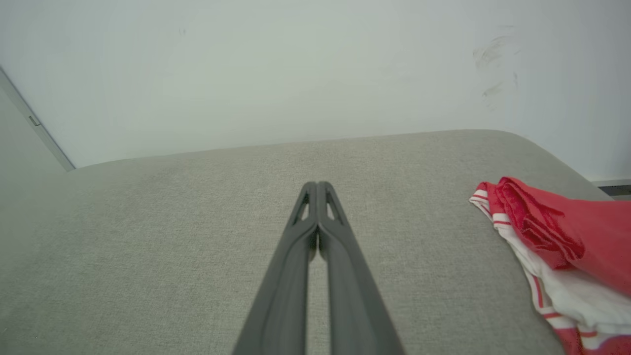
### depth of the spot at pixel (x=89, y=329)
It's 22.8 centimetres away.

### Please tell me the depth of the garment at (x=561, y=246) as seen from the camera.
18.2 centimetres from the camera.

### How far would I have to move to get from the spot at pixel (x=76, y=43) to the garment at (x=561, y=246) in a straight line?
Roughly 106.3 centimetres in a straight line.

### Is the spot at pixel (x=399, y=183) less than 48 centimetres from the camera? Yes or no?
yes

